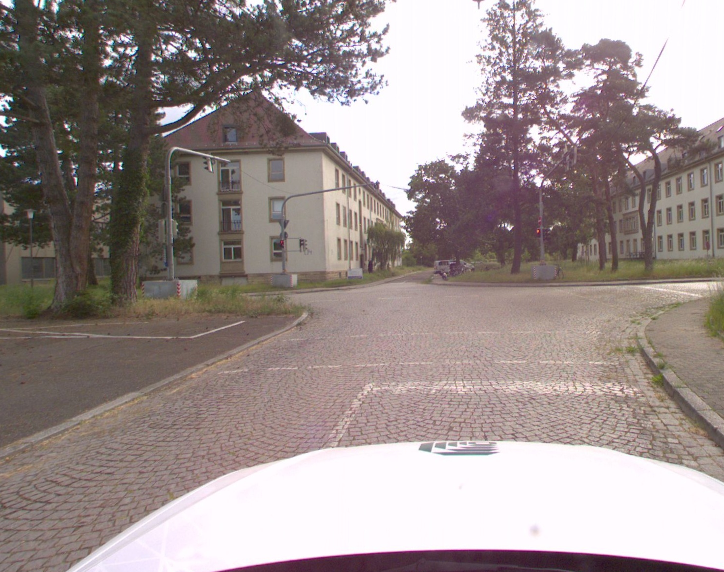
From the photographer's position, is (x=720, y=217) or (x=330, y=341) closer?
(x=330, y=341)

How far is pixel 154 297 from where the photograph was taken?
19.9 meters

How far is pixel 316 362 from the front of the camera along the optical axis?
7816mm

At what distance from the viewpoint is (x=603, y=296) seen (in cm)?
1745

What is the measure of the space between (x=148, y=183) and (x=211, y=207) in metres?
28.3

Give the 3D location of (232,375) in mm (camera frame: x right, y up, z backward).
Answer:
(-1807, -1267, -7527)

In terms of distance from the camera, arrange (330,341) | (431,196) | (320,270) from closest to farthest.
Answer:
(330,341) < (320,270) < (431,196)

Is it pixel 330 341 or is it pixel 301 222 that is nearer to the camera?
pixel 330 341

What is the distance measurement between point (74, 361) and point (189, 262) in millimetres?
38406

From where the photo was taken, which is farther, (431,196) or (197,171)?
(431,196)

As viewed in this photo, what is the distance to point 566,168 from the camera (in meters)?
27.8

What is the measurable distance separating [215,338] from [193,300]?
7.89m

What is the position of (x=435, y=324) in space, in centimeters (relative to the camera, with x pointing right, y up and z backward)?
(182, -91, -1142)

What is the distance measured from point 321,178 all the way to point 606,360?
38645mm

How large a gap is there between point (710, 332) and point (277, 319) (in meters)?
10.5

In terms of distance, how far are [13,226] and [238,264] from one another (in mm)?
16066

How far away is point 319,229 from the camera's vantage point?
43486mm

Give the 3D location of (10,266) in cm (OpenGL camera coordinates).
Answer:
(-3069, 190, -4945)

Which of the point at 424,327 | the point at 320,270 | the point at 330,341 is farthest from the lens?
the point at 320,270

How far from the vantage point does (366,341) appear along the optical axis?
9513 mm

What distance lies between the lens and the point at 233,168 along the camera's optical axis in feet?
147

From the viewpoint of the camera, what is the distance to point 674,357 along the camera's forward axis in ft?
19.9

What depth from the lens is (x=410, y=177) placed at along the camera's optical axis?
53.4 metres
